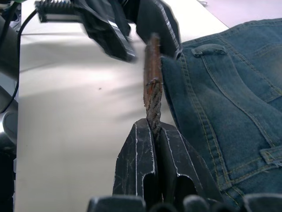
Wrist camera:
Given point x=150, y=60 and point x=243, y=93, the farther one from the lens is point x=243, y=93.
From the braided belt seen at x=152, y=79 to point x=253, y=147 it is seven inches.
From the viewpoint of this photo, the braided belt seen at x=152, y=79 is three inches away.
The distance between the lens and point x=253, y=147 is seven inches.
